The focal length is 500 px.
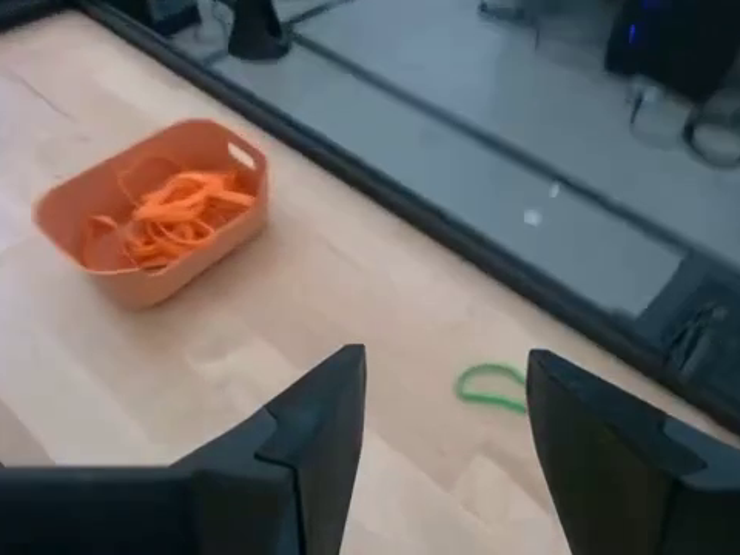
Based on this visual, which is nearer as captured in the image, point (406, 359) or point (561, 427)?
point (561, 427)

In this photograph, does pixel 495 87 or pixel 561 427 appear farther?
pixel 495 87

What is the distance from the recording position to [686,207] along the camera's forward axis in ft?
5.44

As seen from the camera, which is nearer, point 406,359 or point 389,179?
point 406,359

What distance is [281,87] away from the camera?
2.02 m

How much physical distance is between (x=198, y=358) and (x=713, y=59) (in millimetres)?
2227

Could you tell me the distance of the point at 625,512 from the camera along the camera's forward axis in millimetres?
66

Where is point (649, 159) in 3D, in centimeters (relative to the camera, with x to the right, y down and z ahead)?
(104.5, -44.1, 179.8)

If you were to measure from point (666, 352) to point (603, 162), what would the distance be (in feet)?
5.42

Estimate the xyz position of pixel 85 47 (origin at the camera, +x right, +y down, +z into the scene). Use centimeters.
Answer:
(-32.2, -26.2, 59.0)

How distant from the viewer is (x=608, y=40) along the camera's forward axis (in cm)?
227.9

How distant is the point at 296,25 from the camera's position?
2.30m

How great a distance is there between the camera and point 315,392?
0.08m

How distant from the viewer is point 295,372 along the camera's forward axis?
1.161 feet

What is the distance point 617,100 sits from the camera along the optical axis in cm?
201.9

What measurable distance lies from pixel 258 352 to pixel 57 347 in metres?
0.14

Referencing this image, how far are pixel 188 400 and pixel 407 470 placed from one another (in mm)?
152
